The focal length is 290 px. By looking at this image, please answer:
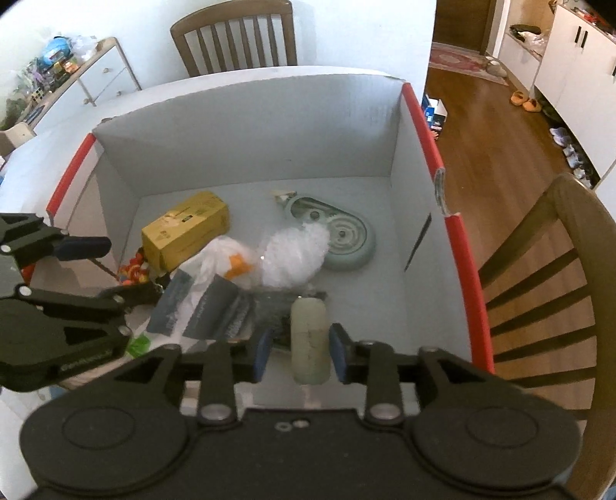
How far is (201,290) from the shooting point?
6.98 inches

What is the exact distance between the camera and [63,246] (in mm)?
148

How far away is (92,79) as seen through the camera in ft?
2.33

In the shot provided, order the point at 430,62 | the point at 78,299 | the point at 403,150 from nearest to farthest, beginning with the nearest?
1. the point at 78,299
2. the point at 403,150
3. the point at 430,62

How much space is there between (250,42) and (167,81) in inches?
17.85

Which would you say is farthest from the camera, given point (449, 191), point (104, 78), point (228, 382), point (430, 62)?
point (430, 62)

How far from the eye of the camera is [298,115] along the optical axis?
0.680 ft

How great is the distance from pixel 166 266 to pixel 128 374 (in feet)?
0.51

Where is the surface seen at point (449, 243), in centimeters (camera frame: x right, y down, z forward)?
(6.8, -0.9, 12.1)

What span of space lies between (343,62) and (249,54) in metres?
0.38

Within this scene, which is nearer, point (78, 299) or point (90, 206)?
point (78, 299)

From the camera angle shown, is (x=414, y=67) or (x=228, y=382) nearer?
(x=228, y=382)

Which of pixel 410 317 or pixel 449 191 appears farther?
pixel 449 191

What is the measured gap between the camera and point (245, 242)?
24.7 cm

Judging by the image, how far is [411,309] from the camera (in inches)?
7.66

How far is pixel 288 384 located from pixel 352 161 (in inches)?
7.72

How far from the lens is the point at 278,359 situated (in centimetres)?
20.1

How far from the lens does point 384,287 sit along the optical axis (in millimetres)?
217

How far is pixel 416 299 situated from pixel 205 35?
3.820 feet

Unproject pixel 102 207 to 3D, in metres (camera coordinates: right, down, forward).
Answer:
(-0.195, -0.054, 0.225)

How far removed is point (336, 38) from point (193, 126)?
1019 millimetres

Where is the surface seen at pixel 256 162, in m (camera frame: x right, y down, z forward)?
(-0.043, -0.094, 0.252)

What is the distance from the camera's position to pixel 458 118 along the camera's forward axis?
139.7 centimetres
